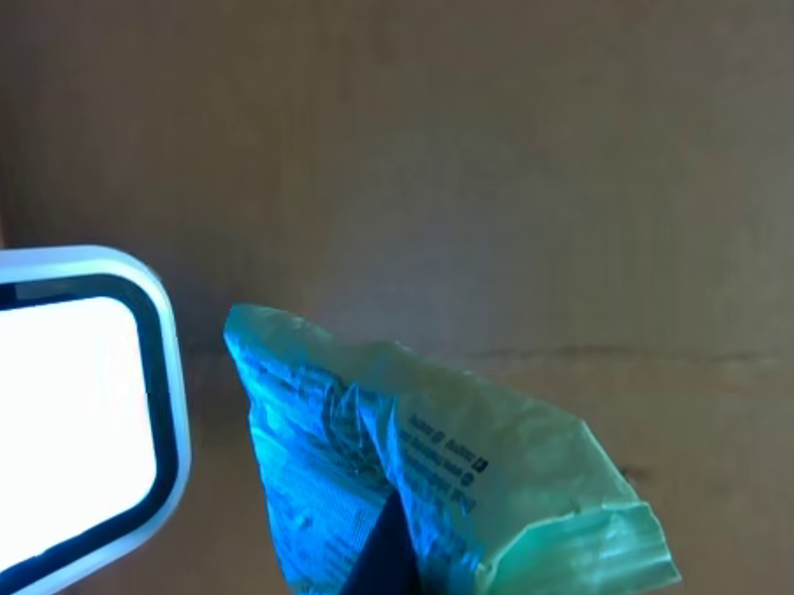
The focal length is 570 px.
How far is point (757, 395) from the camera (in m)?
0.19
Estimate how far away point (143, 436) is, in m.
0.16
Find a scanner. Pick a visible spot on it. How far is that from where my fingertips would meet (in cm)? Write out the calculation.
Where the fingertips would meet: pixel (478, 522), depth ≈ 9.5 cm
Scanner: pixel (30, 422), depth ≈ 13.5 cm
Forward = object depth − fingertip depth = 13.5 − 9.5 = 4.0 cm
Right of the fingertips ≈ -10.7 cm
Down from the fingertips ≈ -0.9 cm
Straight-line distance = √(forward² + right² + down²) = √(4.0² + (-10.7)² + (-0.9)²) = 11.5 cm
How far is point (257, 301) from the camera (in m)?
0.21
